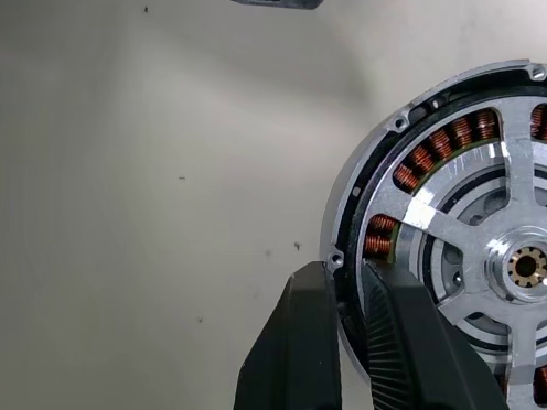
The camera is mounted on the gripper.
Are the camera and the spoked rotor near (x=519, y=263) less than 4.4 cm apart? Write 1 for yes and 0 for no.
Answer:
0
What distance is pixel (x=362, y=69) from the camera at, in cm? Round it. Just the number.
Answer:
14
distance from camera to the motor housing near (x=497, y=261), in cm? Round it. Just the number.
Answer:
9
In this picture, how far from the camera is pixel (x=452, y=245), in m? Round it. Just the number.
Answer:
0.10
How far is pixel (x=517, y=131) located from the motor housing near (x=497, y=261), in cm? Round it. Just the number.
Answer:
3
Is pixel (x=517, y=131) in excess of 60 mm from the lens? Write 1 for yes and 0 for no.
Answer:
1
